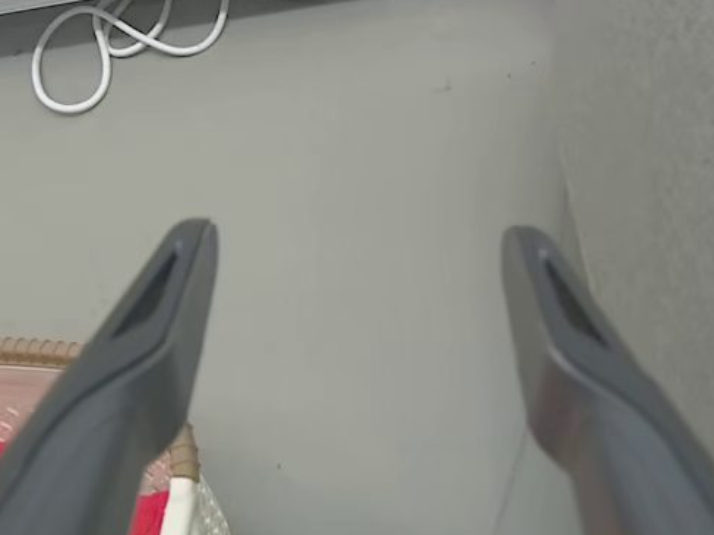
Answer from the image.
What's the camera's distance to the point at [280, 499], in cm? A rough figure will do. 42 centimeters.
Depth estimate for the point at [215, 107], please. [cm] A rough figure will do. 62 centimeters.
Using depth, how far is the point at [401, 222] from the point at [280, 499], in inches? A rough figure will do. 8 inches.
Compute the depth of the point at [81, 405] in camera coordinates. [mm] 76 millimeters.
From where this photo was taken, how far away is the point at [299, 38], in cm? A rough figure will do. 65 centimeters.
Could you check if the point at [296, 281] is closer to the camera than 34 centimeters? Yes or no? No.
